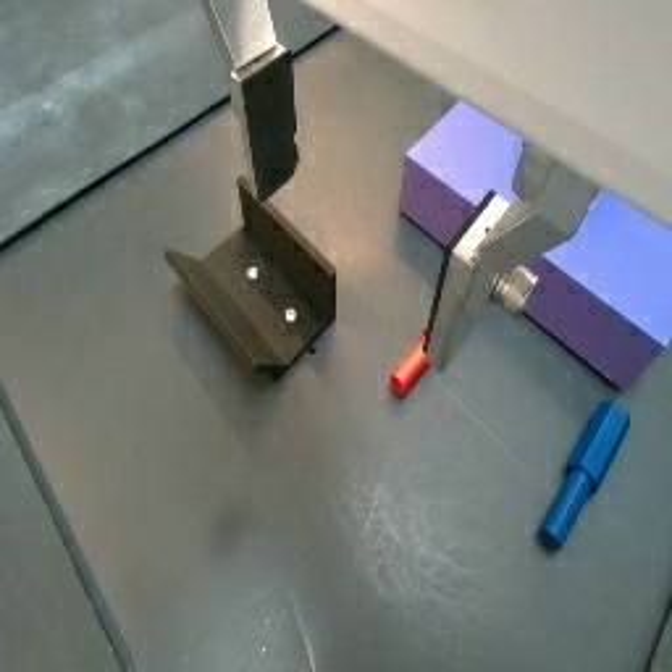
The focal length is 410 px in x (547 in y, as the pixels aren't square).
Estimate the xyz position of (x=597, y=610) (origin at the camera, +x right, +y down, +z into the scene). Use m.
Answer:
(0.173, 0.133, 0.261)

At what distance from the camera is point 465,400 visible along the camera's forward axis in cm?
32.6

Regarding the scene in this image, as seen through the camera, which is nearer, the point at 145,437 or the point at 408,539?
the point at 408,539

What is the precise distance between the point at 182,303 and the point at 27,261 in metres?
0.16

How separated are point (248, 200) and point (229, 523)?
20.6 centimetres

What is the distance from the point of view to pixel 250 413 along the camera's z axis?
319 mm

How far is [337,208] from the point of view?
1.377 feet

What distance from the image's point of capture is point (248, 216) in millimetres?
381

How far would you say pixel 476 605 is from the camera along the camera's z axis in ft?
0.86

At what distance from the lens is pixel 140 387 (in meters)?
0.33

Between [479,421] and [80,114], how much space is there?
1.458 feet

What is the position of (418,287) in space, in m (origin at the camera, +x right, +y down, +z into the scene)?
(0.082, -0.033, 0.375)

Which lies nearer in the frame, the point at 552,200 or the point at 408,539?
the point at 552,200

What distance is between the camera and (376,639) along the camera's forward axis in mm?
253

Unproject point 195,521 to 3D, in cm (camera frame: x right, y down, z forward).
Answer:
(-9.3, 9.7, 28.4)

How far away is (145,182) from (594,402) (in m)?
0.45

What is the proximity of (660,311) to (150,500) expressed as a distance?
0.38 meters

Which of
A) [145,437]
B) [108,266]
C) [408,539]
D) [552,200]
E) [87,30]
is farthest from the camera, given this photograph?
[87,30]

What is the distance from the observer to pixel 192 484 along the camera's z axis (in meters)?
0.29

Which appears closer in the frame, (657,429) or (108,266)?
(657,429)

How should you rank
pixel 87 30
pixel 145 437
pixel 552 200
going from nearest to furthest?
1. pixel 552 200
2. pixel 145 437
3. pixel 87 30

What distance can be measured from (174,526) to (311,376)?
12.9cm

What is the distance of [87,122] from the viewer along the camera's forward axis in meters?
0.42
